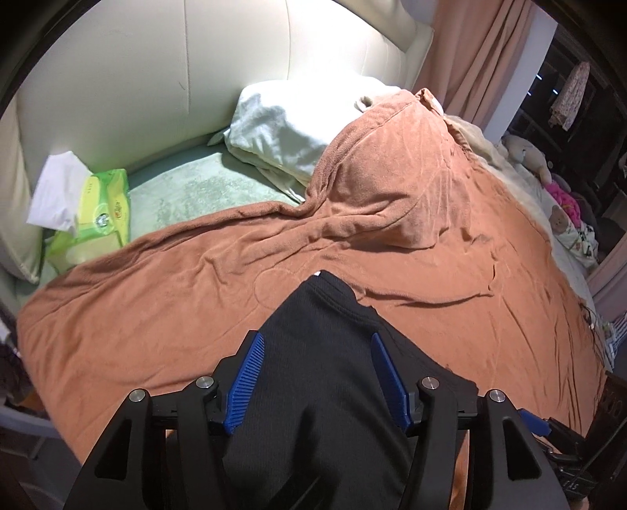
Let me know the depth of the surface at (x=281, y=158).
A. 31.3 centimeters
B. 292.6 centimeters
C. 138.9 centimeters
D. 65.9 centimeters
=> A
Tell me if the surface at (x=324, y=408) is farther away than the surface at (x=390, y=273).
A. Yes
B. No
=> B
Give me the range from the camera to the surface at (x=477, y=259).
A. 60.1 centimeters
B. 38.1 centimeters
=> B
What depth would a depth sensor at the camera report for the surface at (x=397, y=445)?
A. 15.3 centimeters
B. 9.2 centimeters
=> A
